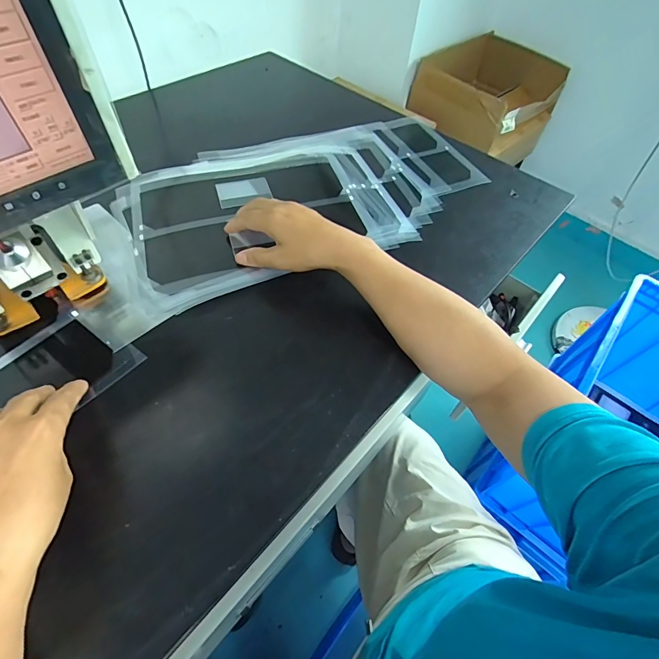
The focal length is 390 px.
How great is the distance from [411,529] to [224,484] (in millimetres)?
352

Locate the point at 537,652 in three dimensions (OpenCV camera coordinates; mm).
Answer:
(129, 201, 239)

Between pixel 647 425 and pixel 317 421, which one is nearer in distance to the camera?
pixel 317 421

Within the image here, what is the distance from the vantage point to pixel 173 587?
10.81 inches

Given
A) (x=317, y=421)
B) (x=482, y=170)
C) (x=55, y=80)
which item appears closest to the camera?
(x=55, y=80)

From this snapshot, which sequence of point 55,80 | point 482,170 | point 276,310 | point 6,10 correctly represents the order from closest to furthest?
point 6,10
point 55,80
point 276,310
point 482,170

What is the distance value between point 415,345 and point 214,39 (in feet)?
3.92

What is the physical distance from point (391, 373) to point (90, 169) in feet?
1.00

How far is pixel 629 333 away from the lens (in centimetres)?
90.8

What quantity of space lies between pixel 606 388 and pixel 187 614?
3.481 ft

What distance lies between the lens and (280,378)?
401 mm

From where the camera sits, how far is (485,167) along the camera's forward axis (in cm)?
60.7

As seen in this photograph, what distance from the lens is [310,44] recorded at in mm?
1479

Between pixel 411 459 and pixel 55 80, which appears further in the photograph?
pixel 411 459

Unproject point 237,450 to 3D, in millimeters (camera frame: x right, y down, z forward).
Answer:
(-79, 105, 335)

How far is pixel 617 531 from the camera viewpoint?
0.23 metres

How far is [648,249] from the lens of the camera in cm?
179.4

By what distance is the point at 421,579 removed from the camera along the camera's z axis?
495 millimetres

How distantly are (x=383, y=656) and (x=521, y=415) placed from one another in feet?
0.95

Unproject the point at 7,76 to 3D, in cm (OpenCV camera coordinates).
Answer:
(-18.7, -14.8, 22.7)

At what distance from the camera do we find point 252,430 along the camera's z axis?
347 millimetres

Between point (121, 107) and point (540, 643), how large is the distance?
1.27 m
